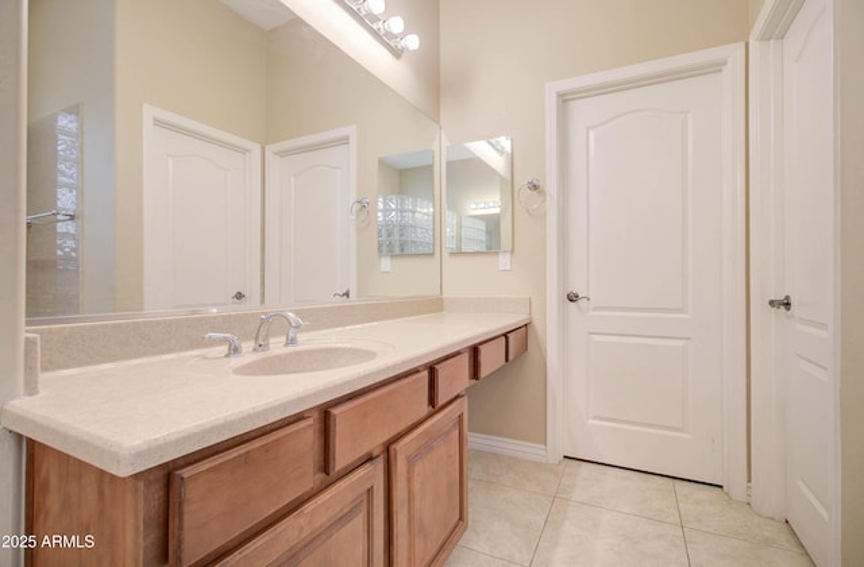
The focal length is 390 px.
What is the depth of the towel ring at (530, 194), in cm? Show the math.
Opposite edges: (531, 178), (531, 212)
True size: about 18.4 cm
Size in pixels = 212 - 178 = 34 px
Distance = focal length * true size / size in pixels = 390 * 18.4 / 34 = 211.1 cm
